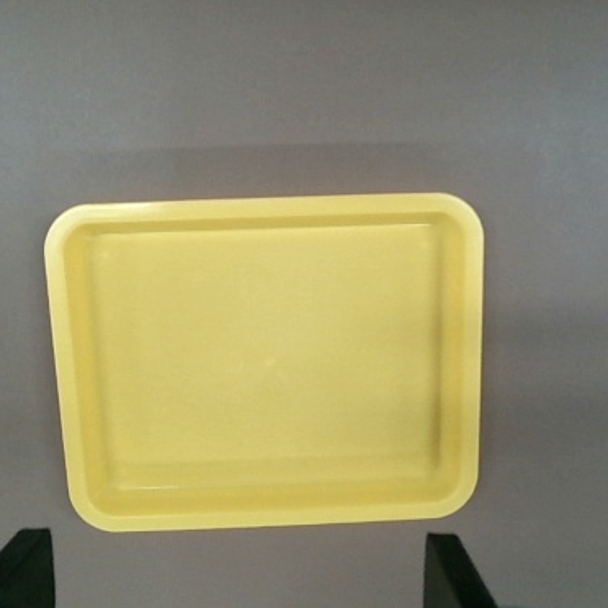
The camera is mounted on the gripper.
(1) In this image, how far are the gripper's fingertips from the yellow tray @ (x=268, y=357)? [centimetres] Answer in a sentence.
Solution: The yellow tray @ (x=268, y=357) lies roughly 35.9 centimetres from the fingertips.
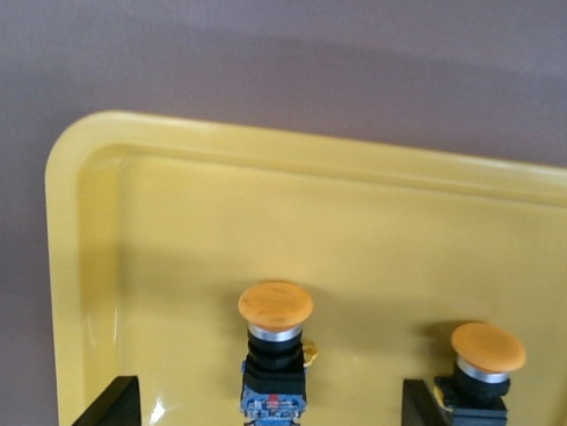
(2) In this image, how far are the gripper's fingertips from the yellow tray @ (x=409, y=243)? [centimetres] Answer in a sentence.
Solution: The yellow tray @ (x=409, y=243) lies roughly 12.0 centimetres from the fingertips.
